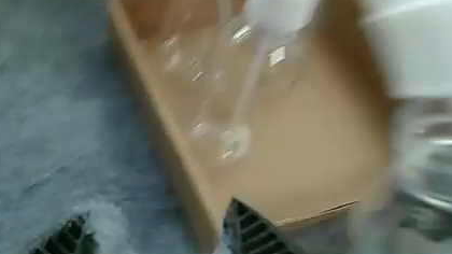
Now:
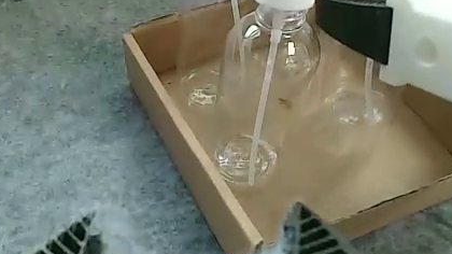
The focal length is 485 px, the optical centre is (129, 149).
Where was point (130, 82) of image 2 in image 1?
[111, 39]
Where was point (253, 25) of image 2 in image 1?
[244, 26]
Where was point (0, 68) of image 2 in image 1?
out of view
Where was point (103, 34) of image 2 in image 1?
out of view
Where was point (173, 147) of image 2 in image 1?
[147, 119]
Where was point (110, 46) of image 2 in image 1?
out of view
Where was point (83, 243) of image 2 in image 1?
on the gripper
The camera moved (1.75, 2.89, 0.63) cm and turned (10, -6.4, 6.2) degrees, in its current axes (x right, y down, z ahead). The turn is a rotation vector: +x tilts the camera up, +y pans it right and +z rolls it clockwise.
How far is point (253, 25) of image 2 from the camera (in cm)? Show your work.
In image 1: (244, 26)
Lens distortion: small
With the camera's turn undone = (244, 26) rotated by (-10, 6.4, -6.2) degrees = (289, 96)
Disparity in y = 96 - 25 = 71 px
Pixels from centre = 96 - 149 = -53 px
Depth = (focal length * move down - pixels from centre * move ahead) / disparity = (485 * 2.89 - (-53) * 0.63) / 71 = (1401.65 - (-33.39)) / 71 = 1435.04 / 71 = 20.2 cm
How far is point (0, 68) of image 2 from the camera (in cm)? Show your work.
In image 1: out of view, so can't triangulate
Depth by eye: about 33.4 cm
